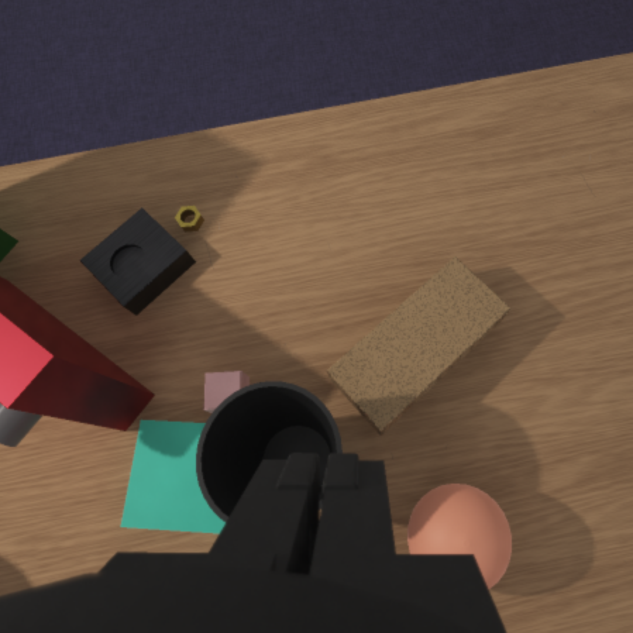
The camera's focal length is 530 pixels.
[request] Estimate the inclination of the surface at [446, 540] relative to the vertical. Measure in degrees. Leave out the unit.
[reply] 69
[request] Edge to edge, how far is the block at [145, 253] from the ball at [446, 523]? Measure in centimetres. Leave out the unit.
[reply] 25.5
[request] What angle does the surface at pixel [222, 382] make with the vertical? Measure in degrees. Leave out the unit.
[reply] 90
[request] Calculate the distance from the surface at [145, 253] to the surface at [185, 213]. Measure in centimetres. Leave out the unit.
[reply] 5.2
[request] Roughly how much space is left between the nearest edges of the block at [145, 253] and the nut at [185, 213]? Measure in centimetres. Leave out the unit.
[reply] 1.1
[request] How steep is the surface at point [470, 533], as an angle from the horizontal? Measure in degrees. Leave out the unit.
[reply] 10
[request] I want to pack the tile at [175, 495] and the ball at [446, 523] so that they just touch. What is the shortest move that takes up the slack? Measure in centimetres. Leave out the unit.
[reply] 12.8
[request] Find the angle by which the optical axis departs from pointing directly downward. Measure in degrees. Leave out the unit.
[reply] 18
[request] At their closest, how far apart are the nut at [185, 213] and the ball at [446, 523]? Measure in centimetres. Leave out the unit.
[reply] 27.8
